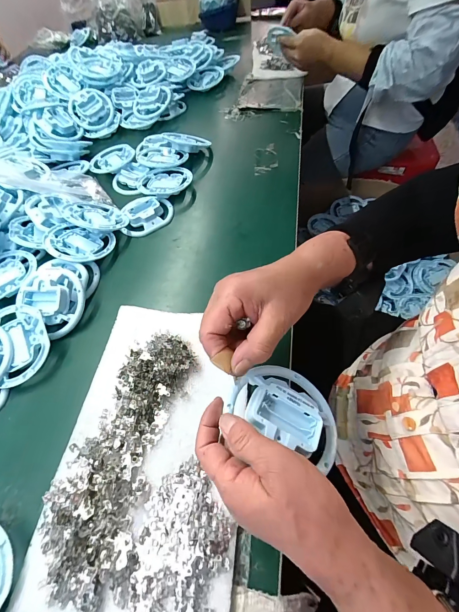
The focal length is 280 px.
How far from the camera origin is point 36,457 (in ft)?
1.018

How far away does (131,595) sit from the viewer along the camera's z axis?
0.231m

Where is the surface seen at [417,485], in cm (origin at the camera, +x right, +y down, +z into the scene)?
(18.3, 17.6, 29.0)

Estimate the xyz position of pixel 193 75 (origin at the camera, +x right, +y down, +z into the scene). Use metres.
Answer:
(-0.102, -0.647, 0.759)

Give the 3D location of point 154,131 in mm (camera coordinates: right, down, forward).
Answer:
(-190, -441, 680)

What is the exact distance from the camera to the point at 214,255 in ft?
1.466

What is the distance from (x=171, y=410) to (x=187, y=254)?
0.247 metres

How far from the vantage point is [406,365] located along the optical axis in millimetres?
331

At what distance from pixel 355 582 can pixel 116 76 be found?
102.1 centimetres

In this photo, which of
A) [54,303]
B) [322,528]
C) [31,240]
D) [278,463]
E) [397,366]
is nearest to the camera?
[322,528]

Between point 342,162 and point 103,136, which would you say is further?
point 342,162

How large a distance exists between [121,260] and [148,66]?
0.641m

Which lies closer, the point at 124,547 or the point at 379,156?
the point at 124,547

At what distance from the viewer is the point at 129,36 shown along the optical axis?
1043 mm

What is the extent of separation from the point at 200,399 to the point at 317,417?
0.128 metres

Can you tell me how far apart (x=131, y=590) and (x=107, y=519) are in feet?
0.178

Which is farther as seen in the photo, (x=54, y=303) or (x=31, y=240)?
(x=31, y=240)

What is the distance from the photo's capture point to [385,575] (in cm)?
18.3

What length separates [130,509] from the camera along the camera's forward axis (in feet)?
0.864

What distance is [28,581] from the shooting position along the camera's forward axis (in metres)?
0.242

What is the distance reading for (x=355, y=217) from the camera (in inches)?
13.35

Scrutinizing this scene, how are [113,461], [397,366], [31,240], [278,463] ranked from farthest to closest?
[31,240] > [397,366] > [113,461] > [278,463]

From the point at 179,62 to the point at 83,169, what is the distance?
0.459m
